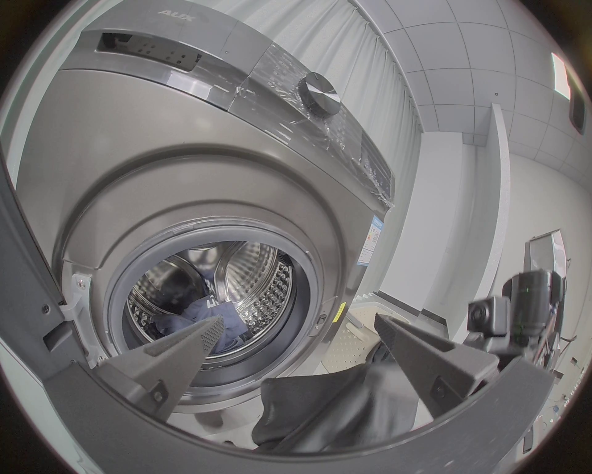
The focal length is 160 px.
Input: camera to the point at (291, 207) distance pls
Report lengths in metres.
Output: It's roughly 0.199 metres from the lens.
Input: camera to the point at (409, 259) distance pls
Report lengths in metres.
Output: It's roughly 1.947 metres from the lens.
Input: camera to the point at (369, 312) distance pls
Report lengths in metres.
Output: It's roughly 0.862 metres from the lens.
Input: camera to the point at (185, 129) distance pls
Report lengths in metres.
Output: It's roughly 0.101 metres from the lens.
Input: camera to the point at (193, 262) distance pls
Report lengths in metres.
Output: It's roughly 0.399 metres from the lens.
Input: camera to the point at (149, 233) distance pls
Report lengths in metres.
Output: It's roughly 0.113 metres from the lens.
